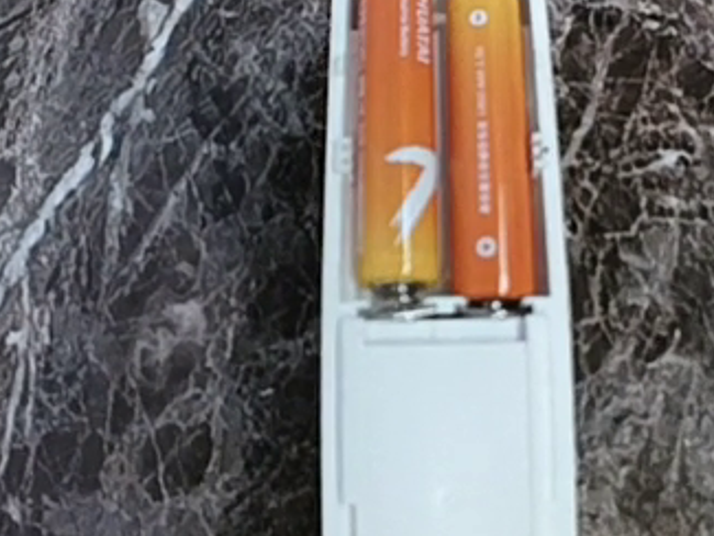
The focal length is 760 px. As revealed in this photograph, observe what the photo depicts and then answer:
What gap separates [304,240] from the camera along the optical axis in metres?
0.151

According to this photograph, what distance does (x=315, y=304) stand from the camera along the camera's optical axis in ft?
0.486

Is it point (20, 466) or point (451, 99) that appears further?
point (20, 466)

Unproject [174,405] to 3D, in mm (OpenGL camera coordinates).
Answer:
(-38, -28, -152)

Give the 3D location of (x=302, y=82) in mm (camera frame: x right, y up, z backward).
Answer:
(-12, 40, -159)

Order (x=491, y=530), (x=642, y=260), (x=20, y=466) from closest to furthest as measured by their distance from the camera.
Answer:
(x=491, y=530) < (x=642, y=260) < (x=20, y=466)

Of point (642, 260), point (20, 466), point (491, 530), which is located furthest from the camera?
point (20, 466)

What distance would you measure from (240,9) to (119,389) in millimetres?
89

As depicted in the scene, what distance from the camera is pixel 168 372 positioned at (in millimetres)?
154

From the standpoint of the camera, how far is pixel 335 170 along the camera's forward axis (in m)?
0.095

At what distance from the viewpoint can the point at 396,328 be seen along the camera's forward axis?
0.288ft

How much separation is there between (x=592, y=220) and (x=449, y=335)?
6.3cm

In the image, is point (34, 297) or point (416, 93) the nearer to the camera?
point (416, 93)

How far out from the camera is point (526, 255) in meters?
0.087

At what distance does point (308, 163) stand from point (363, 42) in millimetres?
59

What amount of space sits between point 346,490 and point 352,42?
0.058 meters

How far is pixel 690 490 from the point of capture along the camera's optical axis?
0.404 feet

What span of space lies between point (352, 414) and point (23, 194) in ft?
0.408

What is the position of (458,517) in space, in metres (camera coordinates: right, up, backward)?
(0.011, -0.028, -0.081)

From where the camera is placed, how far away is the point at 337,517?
0.273 feet

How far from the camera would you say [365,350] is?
0.287ft

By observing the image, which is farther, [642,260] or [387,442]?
[642,260]

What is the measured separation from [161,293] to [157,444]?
0.105 ft
